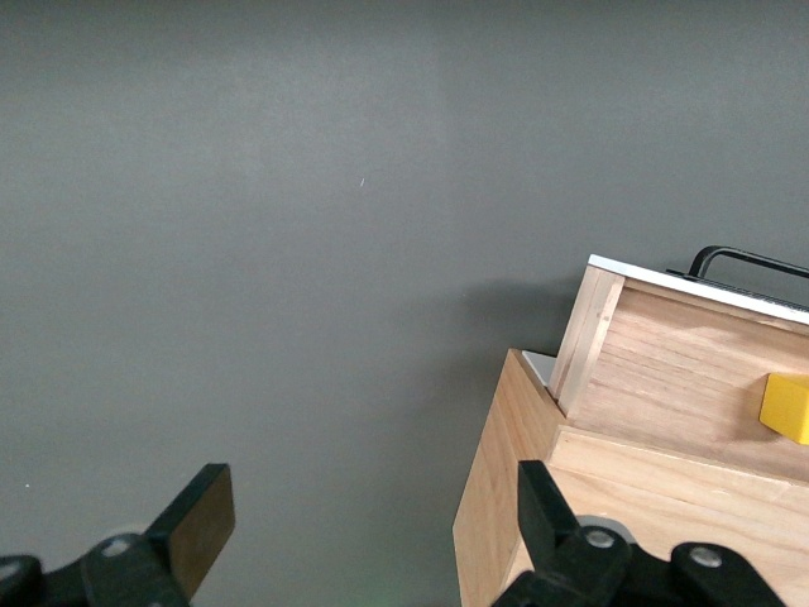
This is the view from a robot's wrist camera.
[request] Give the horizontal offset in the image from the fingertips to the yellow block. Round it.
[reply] 14 inches right, more or less.
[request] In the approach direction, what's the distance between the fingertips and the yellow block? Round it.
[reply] Approx. 11 inches.
